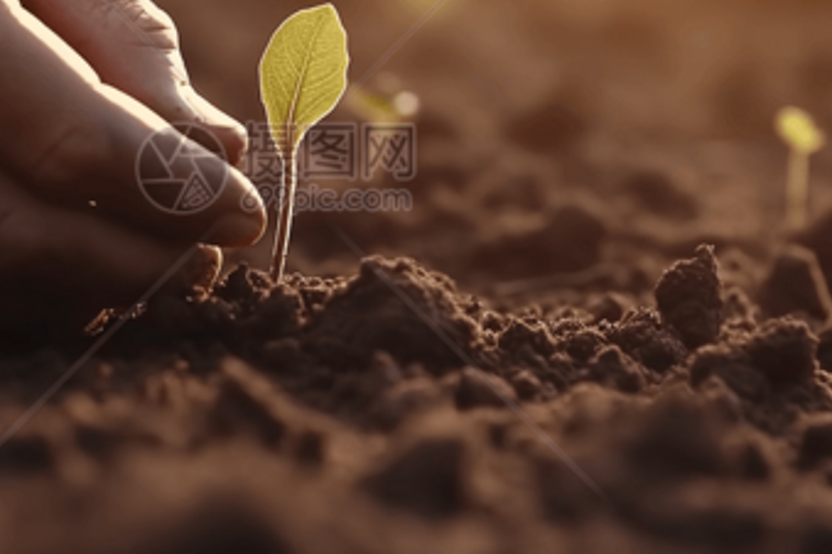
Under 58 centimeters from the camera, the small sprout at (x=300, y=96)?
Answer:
yep
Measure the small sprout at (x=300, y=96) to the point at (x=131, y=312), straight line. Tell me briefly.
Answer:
Just about 5.7 centimeters.
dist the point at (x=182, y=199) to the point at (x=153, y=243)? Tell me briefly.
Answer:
It's about 1.2 centimeters.
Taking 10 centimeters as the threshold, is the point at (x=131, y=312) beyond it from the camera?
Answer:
yep
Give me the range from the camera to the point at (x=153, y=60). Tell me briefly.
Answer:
That's 23.5 centimeters.
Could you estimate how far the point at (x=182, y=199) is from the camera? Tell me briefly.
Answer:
I'd estimate 21.4 centimeters.
